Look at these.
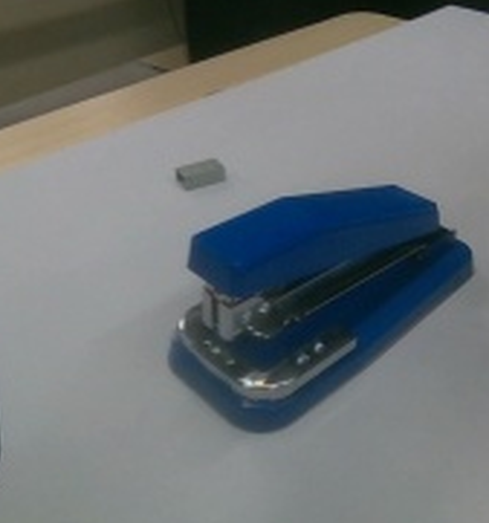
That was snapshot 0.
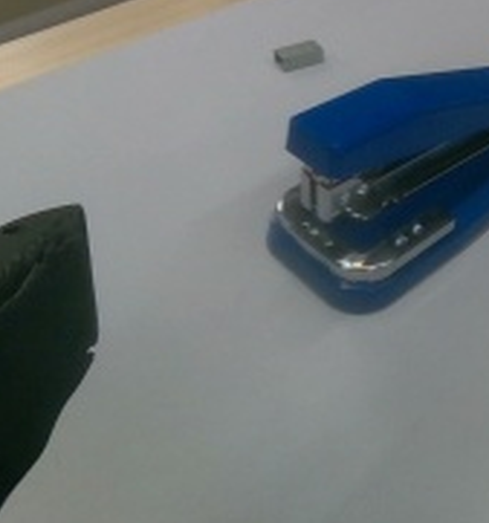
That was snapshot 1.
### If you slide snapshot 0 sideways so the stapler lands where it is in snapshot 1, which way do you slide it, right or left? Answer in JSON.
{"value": "right"}

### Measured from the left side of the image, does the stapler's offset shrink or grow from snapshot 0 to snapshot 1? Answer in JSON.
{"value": "grow"}

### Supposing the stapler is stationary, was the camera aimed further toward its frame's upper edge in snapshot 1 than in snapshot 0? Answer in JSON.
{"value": "no"}

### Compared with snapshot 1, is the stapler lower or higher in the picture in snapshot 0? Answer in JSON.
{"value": "lower"}

